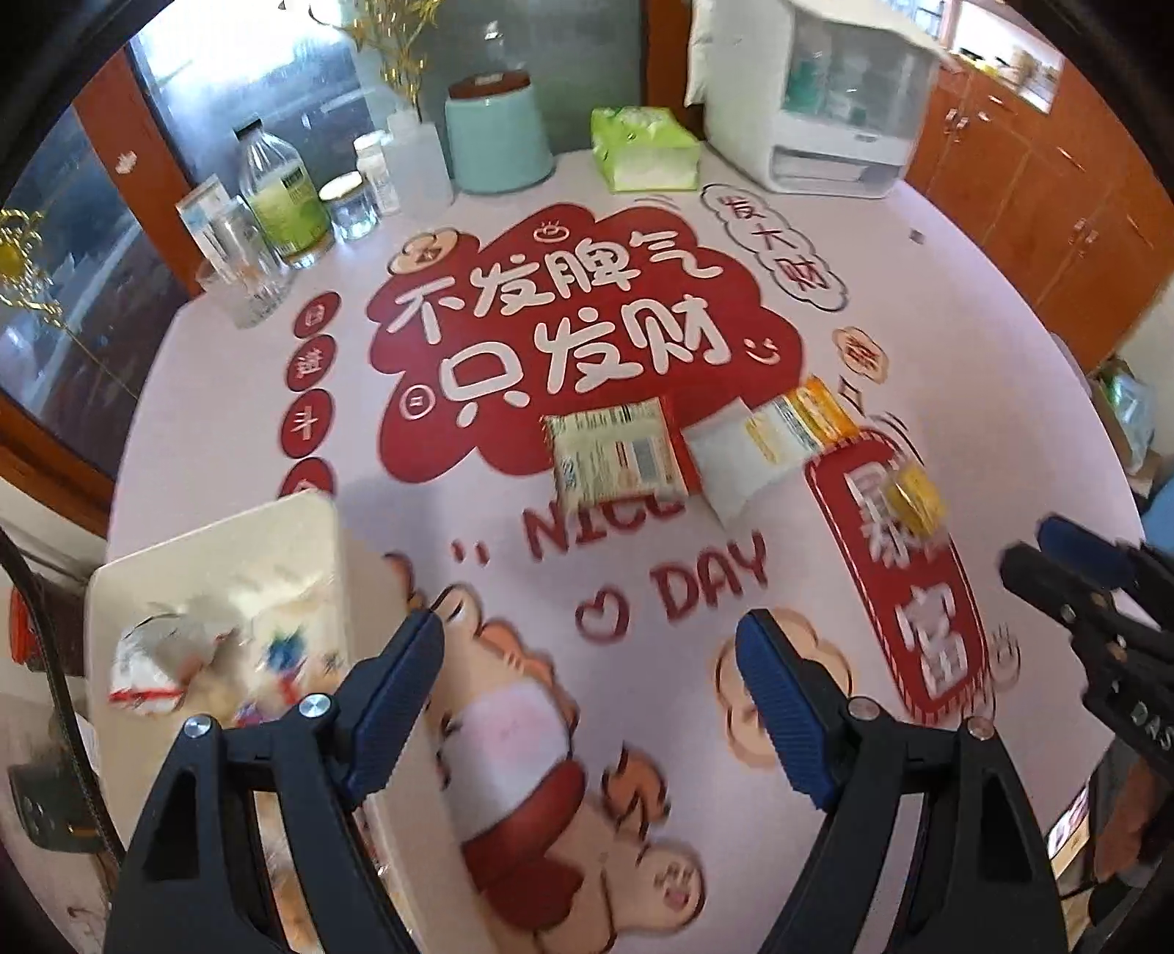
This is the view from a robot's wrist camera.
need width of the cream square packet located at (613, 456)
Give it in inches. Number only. 2.8
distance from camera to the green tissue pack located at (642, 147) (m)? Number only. 0.350
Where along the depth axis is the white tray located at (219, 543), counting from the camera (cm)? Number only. 18.5
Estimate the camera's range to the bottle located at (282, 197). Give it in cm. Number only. 30.5
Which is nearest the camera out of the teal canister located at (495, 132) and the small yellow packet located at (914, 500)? small yellow packet
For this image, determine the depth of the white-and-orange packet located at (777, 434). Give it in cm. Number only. 25.3
